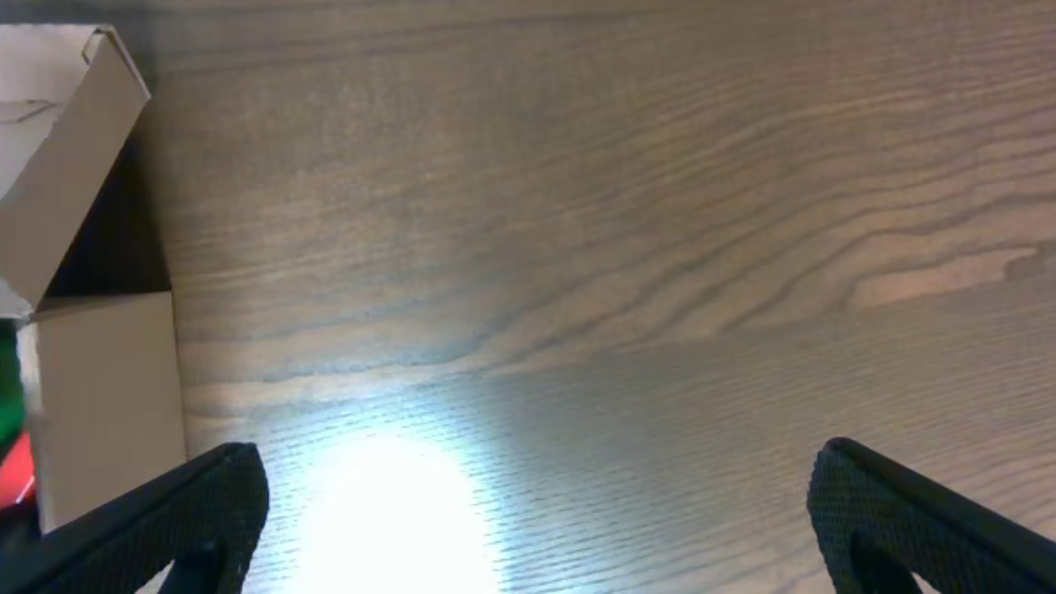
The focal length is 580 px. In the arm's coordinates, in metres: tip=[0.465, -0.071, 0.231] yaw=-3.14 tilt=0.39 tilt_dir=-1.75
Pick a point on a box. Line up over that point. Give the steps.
Box: pixel (92, 336)
Spot straight below the gripper: (506, 313)
Error right in the picture ≈ -0.186 m
Error up in the picture ≈ -0.003 m
Picture right, in the arm's axes = (cos(yaw), sin(yaw)) = (cos(-3.14), sin(-3.14)) = (-1.000, -0.002)
Picture up, in the arm's axes = (-sin(yaw), cos(yaw)) = (0.002, -1.000)
Move = error right × picture right + error up × picture up = -0.186 × (-1.000, -0.002) + (-0.003) × (0.002, -1.000) = (0.186, 0.003) m
Goal = tip + move = (0.465, -0.071) + (0.186, 0.003) = (0.651, -0.068) m
Distance to move = √(0.186² + 0.003²) = 0.186 m
Lined up already (within 0.02 m)? 0.186 ≥ 0.02, so no
